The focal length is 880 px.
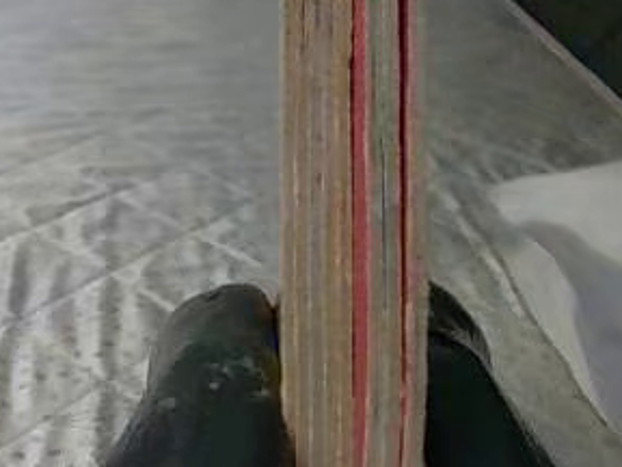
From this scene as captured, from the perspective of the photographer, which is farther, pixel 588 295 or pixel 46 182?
pixel 46 182

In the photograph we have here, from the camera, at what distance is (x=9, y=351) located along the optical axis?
604 mm

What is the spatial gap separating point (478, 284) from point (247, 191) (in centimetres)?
22.9

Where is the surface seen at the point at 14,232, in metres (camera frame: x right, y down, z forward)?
(-0.249, -0.001, 0.724)

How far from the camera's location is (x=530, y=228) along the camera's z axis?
2.350 feet

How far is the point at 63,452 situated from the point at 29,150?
1.283 ft

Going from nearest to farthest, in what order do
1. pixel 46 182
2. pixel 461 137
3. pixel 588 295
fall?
pixel 588 295, pixel 46 182, pixel 461 137

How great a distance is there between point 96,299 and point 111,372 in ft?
0.274

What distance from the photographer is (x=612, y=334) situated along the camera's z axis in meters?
0.614

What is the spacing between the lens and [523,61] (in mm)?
1189

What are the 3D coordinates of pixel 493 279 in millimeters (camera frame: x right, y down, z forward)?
(156, 41, 770)

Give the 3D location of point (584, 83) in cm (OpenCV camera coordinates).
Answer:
(34.3, -18.8, 114.7)

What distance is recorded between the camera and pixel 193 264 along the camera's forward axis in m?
0.722

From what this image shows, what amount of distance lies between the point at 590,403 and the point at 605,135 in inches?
18.13

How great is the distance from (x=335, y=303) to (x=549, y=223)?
0.660 metres

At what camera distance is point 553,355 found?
0.691 meters

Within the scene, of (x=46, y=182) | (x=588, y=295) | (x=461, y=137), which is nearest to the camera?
(x=588, y=295)

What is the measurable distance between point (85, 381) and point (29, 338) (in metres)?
0.061

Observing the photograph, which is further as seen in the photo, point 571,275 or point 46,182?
point 46,182

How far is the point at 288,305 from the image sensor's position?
0.223 ft

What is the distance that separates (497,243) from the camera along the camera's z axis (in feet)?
2.557

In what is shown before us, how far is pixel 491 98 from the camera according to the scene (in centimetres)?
107.7
